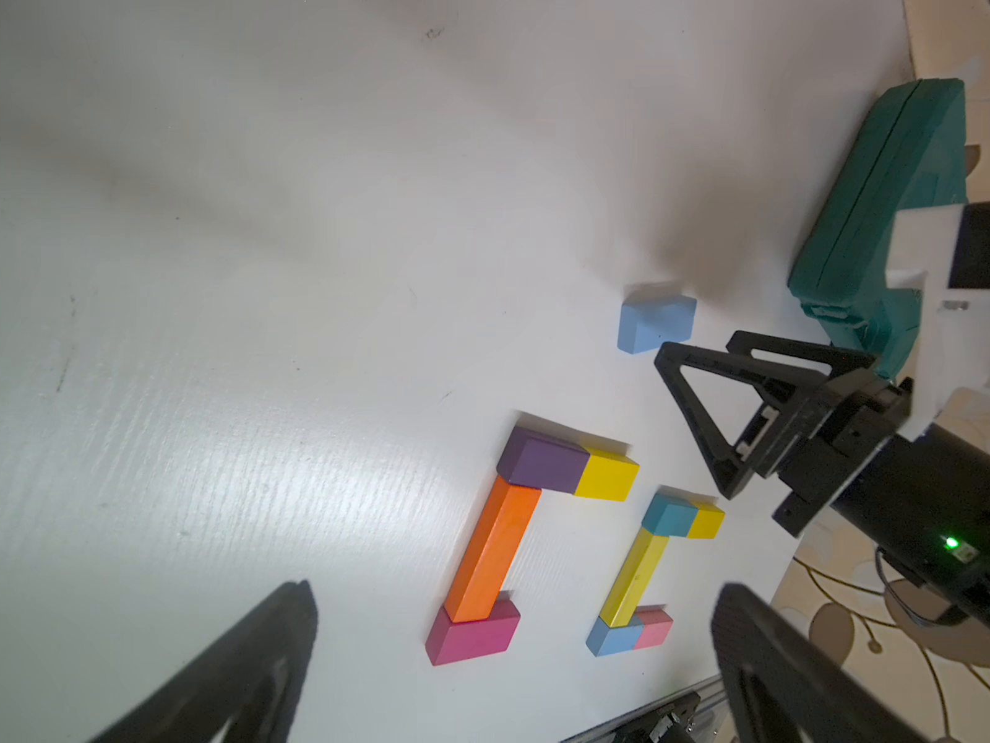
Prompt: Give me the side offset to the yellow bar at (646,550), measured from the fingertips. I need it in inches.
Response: right: 4.5 inches

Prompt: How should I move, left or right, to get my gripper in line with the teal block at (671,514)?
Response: right

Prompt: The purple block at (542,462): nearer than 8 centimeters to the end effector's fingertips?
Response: no

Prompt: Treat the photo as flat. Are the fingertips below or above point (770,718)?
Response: above

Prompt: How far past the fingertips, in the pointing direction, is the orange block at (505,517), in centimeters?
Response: 12.5 centimeters

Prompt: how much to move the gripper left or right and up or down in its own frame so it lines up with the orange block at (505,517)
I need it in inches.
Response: left: 0.2 inches, down: 3.9 inches

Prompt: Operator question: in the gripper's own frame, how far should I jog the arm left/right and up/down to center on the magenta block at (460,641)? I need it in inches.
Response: left: 1.4 inches, down: 6.8 inches

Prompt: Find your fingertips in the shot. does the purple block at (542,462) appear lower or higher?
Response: higher

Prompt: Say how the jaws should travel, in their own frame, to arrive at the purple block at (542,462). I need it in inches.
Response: right: 0.7 inches, down: 2.9 inches, forward: 5.5 inches

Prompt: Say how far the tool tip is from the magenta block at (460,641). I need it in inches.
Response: 7.9 inches

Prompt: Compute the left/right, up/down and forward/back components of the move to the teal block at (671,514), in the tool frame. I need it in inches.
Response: right: 5.4 inches, down: 7.2 inches, forward: 8.2 inches

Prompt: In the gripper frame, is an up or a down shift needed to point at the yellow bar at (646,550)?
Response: down

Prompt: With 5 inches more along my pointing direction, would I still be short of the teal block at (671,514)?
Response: yes

